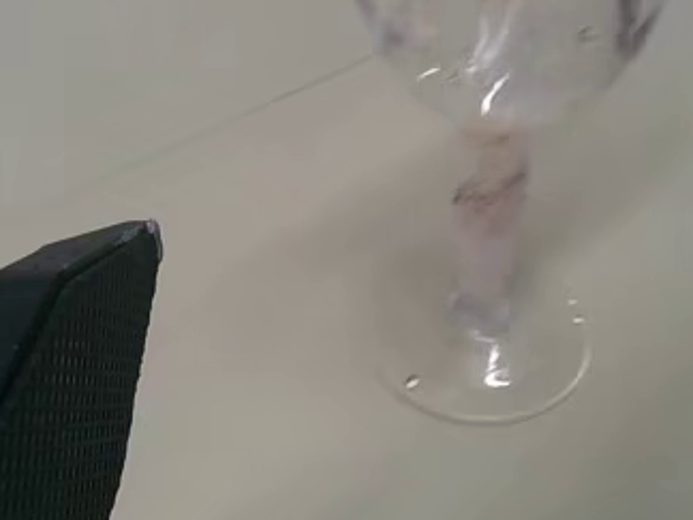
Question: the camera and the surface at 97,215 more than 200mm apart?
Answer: Yes.

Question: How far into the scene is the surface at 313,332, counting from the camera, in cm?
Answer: Its depth is about 26.9cm.

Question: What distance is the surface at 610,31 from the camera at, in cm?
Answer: It's 17.2cm away.

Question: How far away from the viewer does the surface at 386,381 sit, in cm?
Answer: I'd estimate 25.5cm.

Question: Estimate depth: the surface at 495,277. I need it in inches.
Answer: Roughly 9.6in.

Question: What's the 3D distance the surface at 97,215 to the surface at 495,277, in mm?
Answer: I get 154mm.

